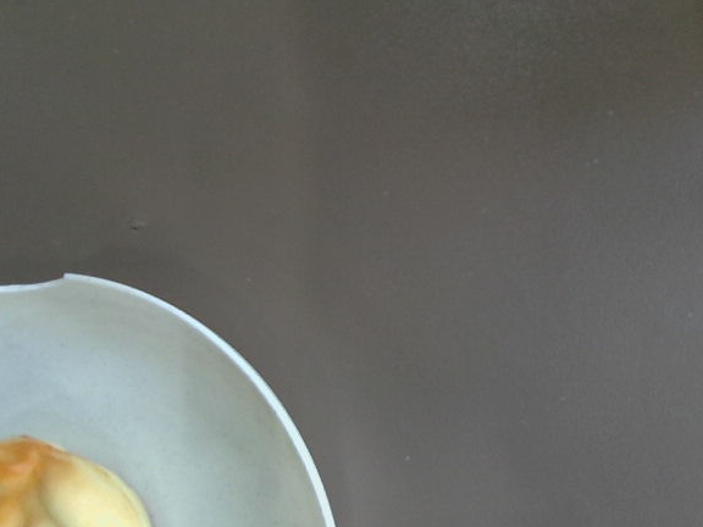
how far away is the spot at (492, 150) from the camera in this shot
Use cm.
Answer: 18.5 cm.
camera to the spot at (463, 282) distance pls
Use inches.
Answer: 7.3 in.
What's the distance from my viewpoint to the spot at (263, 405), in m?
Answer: 0.188 m.
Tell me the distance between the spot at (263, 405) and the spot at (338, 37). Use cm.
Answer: 13.0 cm.
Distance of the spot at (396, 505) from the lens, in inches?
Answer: 7.3 in.
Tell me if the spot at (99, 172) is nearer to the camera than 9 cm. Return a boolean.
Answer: False
